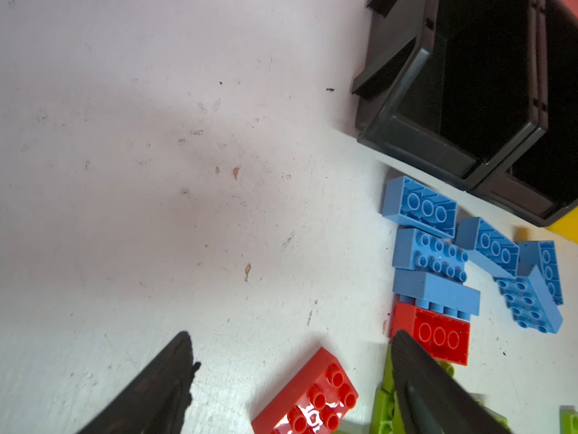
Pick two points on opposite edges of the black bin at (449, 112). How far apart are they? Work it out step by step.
Physical size ≈ 14.4 cm
Edge pixels: (354, 81), (538, 81)
Size in pixels = 538 - 354 = 184 px
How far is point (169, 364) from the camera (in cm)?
7.9
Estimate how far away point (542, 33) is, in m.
0.219
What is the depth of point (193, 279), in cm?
16.1
